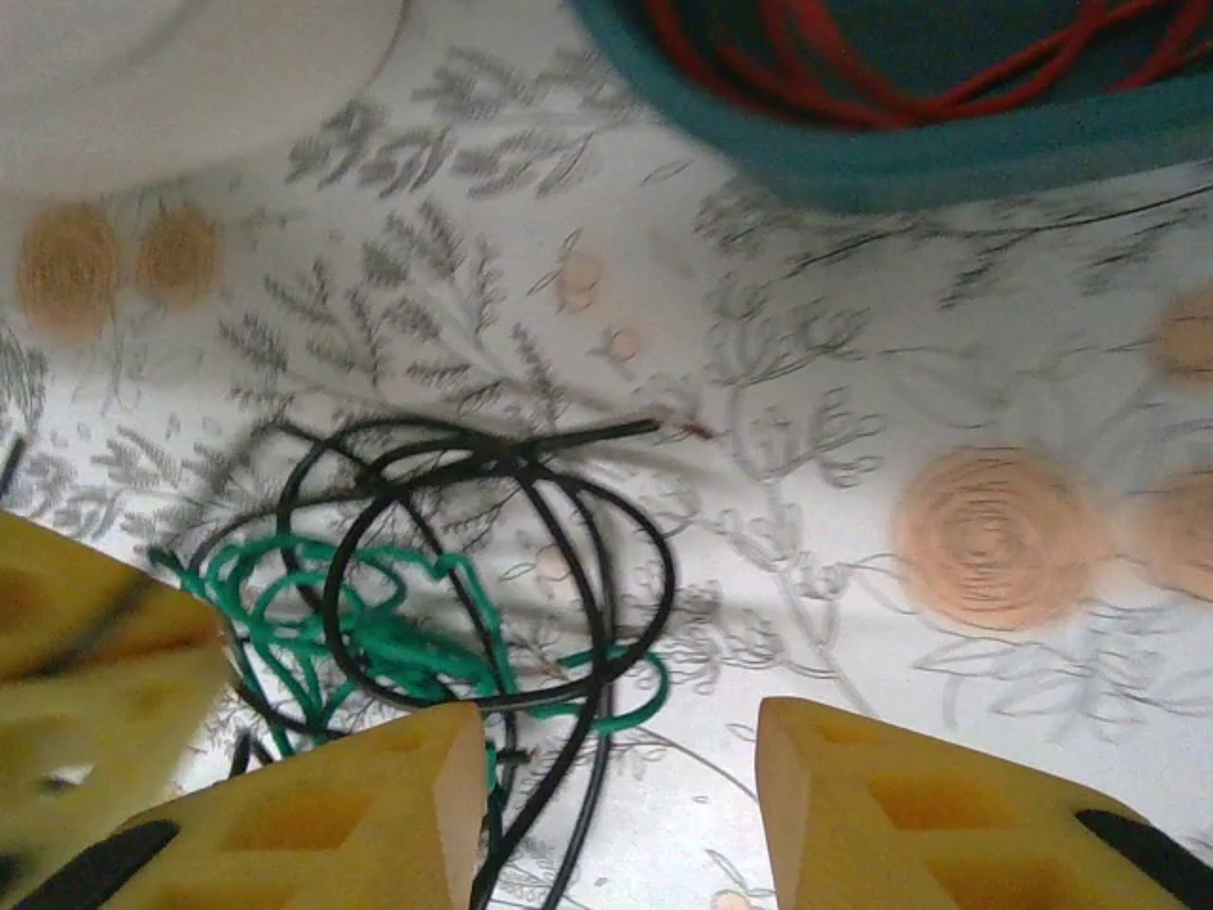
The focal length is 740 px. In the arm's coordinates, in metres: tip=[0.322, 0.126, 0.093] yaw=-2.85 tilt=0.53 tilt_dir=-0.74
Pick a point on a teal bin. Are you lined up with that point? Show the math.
Teal bin: at (891, 160)
Spot straight below the gripper: (715, 612)
Error right in the picture ≈ 0.034 m
Error up in the picture ≈ 0.073 m
Picture right, in the arm's axes = (cos(yaw), sin(yaw)) = (cos(-2.85), sin(-2.85)) = (-0.958, -0.287)
Picture up, in the arm's axes = (-sin(yaw), cos(yaw)) = (0.287, -0.958)
Move = error right × picture right + error up × picture up = 0.034 × (-0.958, -0.287) + 0.073 × (0.287, -0.958) = (-0.012, -0.080) m
Goal = tip + move = (0.322, 0.126) + (-0.012, -0.080) = (0.310, 0.046) m
Length of the move = √((-0.012)² + (-0.080)²) = 0.081 m
Lined up (within 0.02 m)? 0.081 ≥ 0.02, so no
